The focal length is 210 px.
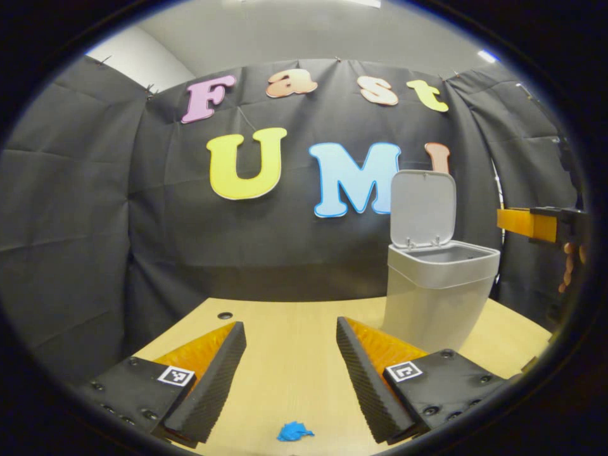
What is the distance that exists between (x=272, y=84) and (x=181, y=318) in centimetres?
148.6

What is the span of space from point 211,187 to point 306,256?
531 mm

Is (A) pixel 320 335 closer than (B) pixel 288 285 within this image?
Yes

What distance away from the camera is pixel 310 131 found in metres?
0.804

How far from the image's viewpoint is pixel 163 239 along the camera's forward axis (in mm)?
808

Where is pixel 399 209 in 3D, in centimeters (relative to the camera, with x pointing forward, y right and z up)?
(49.7, 25.7, 5.7)

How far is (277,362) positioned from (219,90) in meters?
1.367

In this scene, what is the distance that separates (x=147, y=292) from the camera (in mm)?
819

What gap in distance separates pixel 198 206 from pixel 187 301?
54.4 cm

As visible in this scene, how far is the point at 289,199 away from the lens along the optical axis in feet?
2.663

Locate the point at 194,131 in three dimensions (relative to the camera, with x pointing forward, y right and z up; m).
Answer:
(0.796, -0.527, 0.555)

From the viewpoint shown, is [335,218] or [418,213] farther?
[335,218]

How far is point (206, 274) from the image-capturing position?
2.701 feet

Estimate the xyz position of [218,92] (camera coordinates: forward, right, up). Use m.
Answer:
(0.798, -0.440, 0.847)

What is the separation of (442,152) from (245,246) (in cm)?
111.8

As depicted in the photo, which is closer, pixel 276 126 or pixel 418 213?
pixel 418 213

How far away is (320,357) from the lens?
0.420 meters

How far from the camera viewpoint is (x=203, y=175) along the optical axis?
2.632 ft

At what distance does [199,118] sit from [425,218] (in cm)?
109.4

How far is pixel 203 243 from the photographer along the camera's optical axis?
81.5 centimetres

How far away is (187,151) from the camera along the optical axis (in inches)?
31.36
